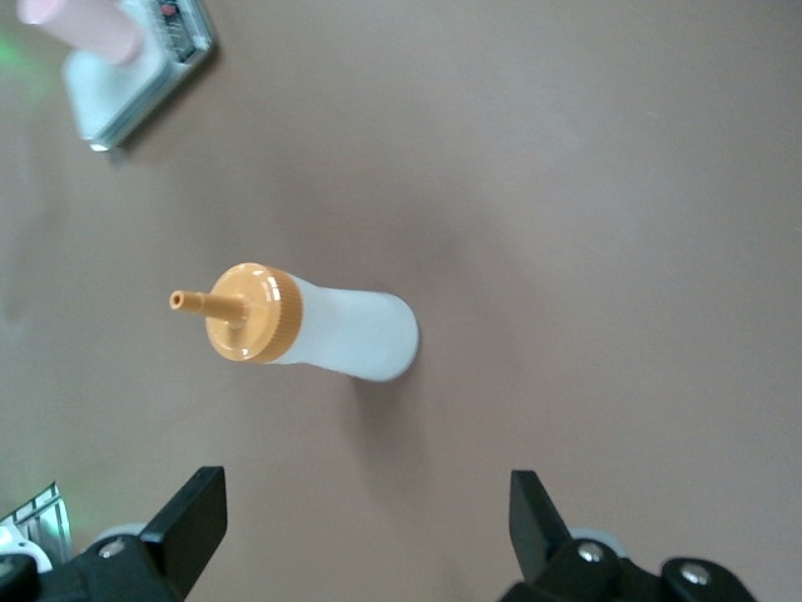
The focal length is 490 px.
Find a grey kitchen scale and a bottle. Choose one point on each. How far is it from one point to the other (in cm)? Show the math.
Grey kitchen scale: at (113, 97), depth ≈ 55.3 cm
Bottle: at (268, 316), depth ≈ 23.9 cm
Difference across the image ≈ 36.3 cm
Depth difference = 55.3 - 23.9 = 31.4 cm
Total distance = √(difference across the image² + depth difference²) = √(36.3² + 31.4²) = 48.0 cm
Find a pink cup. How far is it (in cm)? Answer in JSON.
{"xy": [95, 25], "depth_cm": 49.7}
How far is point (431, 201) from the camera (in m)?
0.389
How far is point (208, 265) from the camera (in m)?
0.489
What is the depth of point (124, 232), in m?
0.560
